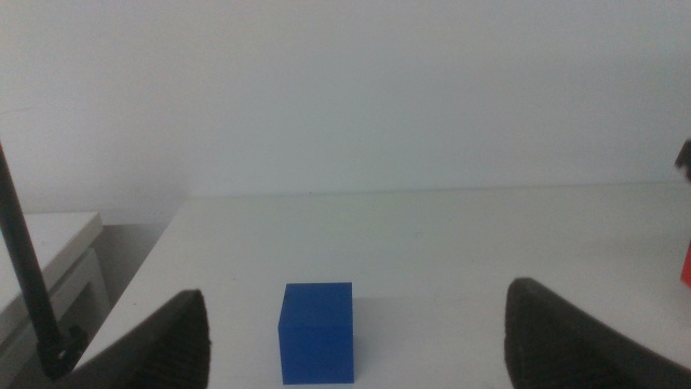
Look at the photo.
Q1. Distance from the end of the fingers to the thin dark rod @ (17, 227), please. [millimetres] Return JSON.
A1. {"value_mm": 384}

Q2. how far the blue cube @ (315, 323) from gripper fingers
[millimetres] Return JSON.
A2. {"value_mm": 208}

